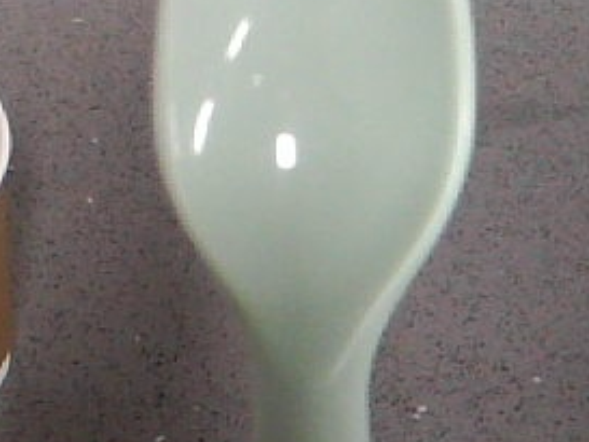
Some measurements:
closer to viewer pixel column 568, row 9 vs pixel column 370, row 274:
pixel column 370, row 274
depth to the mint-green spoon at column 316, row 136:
12.8 centimeters
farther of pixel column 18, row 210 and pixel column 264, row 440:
pixel column 18, row 210
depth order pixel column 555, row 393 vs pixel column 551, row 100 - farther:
pixel column 551, row 100
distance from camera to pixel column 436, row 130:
12.2 centimeters
